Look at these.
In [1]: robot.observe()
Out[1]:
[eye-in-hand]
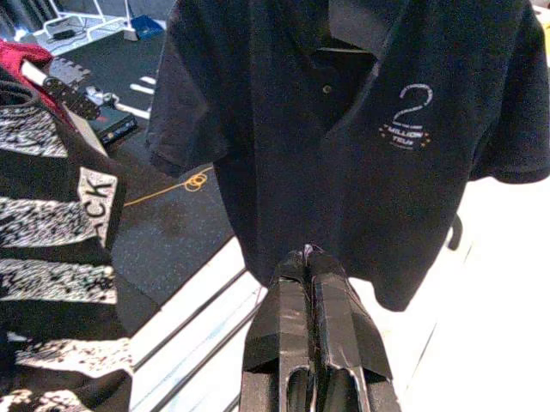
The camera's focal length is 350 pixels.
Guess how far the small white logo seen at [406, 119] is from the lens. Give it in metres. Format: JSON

{"estimate_m": 0.432}

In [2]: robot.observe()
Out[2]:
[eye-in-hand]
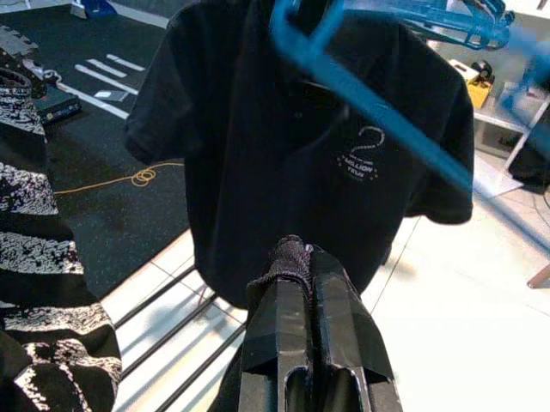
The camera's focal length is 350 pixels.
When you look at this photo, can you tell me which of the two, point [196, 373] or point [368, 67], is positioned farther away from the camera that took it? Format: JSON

{"estimate": "point [196, 373]"}

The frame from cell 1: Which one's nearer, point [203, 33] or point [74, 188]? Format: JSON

{"estimate": "point [74, 188]"}

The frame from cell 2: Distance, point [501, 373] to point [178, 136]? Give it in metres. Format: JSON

{"estimate_m": 0.956}

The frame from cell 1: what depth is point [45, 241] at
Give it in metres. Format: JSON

{"estimate_m": 0.285}

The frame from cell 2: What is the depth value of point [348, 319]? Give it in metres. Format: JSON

{"estimate_m": 0.070}

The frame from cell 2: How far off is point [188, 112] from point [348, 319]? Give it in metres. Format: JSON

{"estimate_m": 0.467}

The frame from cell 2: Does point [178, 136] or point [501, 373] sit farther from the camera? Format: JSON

{"estimate": "point [501, 373]"}

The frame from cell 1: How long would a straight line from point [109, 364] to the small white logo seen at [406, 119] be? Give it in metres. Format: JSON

{"estimate_m": 0.419}

